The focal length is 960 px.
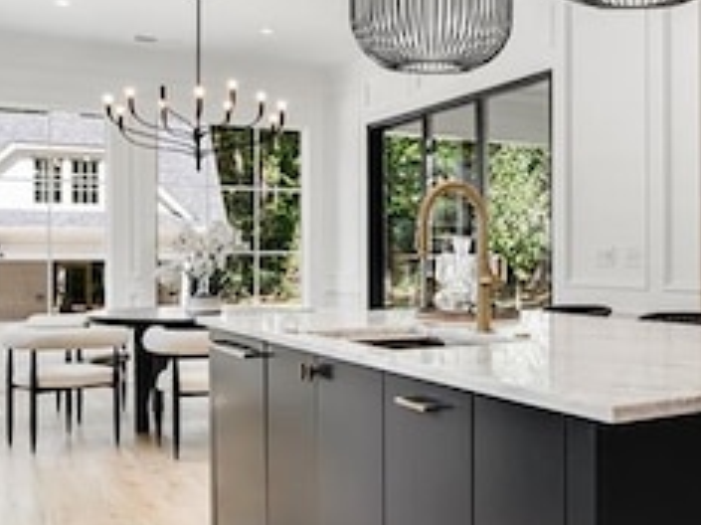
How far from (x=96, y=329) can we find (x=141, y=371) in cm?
41

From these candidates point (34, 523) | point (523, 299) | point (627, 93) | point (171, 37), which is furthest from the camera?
point (171, 37)

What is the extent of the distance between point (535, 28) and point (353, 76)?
2978 millimetres

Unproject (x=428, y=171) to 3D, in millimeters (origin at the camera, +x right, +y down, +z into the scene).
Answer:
(628, -709, 7471)

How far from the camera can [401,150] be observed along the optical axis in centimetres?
796

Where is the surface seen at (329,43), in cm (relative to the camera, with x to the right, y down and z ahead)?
(-13, -179, 799)

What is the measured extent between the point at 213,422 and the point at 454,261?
1.07 metres

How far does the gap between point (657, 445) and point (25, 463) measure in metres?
4.49

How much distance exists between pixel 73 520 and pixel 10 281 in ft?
14.8

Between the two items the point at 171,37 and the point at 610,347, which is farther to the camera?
the point at 171,37

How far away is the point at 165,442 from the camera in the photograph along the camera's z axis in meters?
5.90

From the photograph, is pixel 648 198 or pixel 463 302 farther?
pixel 648 198

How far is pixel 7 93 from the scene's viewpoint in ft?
26.8

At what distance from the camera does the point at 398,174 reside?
8.03 metres

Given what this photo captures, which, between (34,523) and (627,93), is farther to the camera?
(627,93)

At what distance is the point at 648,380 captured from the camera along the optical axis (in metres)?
1.63

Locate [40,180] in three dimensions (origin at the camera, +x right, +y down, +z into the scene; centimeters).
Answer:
(-240, -66, 832)

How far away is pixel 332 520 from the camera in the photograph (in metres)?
2.48

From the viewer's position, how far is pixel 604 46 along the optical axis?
514cm

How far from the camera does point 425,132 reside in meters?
7.51

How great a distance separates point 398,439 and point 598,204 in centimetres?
347

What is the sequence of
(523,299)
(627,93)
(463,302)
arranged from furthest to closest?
(523,299), (627,93), (463,302)

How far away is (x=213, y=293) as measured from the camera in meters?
7.66
